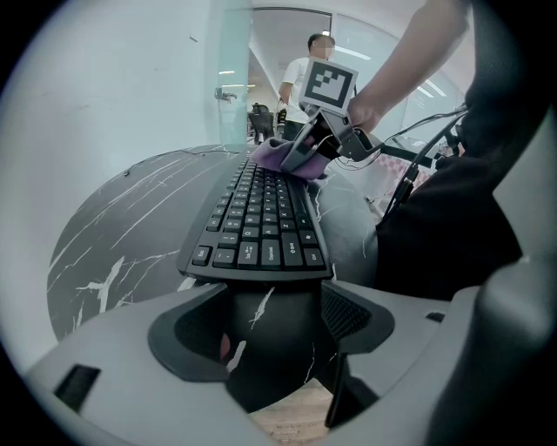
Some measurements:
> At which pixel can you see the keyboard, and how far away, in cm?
(x=260, y=226), 13.6 cm
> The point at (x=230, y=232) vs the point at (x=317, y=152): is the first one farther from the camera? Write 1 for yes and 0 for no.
0
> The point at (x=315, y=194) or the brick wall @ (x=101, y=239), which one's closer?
Brick wall not visible.
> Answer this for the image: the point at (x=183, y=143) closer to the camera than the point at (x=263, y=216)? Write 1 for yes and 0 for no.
0
